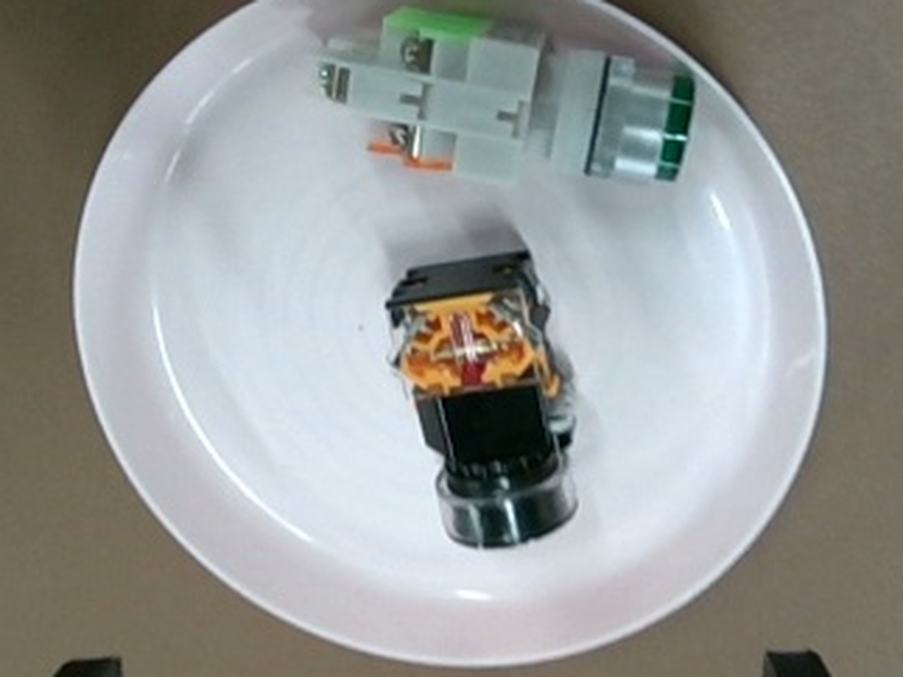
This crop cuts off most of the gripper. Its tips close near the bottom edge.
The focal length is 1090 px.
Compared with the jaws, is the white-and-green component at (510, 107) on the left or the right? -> right
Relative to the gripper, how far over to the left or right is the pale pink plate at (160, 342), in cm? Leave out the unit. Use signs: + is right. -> -8.1
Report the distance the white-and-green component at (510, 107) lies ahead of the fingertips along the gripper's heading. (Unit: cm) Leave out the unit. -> 6.9
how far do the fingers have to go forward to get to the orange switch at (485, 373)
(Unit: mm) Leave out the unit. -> 93
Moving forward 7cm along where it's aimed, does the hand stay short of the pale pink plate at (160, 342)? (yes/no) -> yes
